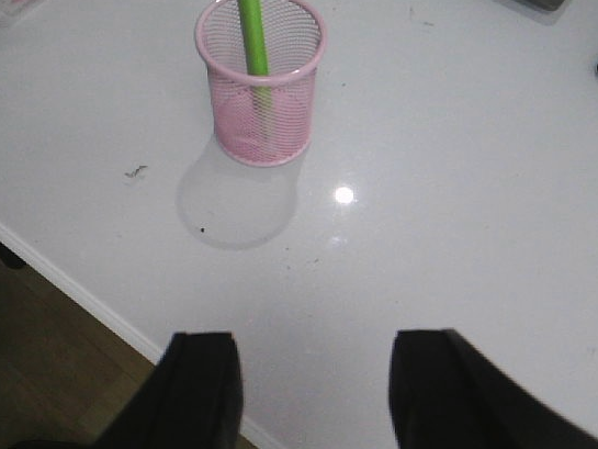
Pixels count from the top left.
### Camera-to-point at <29, 370> range, in mm? A rough figure will do. Leave out the unit.
1141

### Camera-to-point at <149, 309> range, in mm? A rough figure will do. Leave out the unit.
373

### Camera-to-point at <526, 368> range, in mm? A rough figure will do. Leave out the unit.
365

### Camera-to-point at <235, 45> range, in mm? A rough figure will do. Leave out the unit.
411

